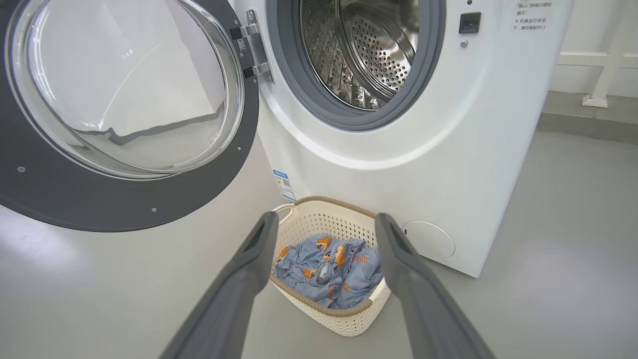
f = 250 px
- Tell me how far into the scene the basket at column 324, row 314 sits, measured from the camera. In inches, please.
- approx. 14.8 in
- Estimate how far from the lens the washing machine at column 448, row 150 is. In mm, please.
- approx. 359 mm
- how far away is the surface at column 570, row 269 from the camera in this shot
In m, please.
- approx. 0.468 m
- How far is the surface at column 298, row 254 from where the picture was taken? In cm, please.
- approx. 56.2 cm
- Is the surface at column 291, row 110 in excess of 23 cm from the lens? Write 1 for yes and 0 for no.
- 1
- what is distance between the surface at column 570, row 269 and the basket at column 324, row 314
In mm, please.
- approx. 502 mm
